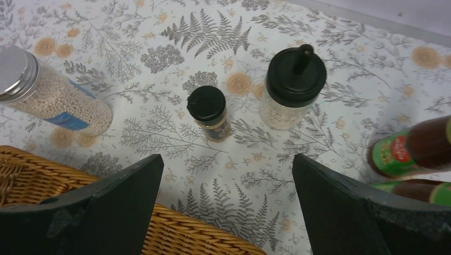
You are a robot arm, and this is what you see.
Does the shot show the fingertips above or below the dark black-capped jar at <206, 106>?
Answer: below
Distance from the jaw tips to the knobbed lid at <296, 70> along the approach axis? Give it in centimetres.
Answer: 11.3 centimetres
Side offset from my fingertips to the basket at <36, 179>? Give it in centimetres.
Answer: left: 27.5 centimetres
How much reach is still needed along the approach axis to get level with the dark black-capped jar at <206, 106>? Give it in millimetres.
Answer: 93 millimetres
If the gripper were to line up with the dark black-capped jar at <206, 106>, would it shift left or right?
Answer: left
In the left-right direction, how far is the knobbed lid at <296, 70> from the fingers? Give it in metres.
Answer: right: 0.070 metres
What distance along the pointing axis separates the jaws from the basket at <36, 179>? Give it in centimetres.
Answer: 7.4 centimetres
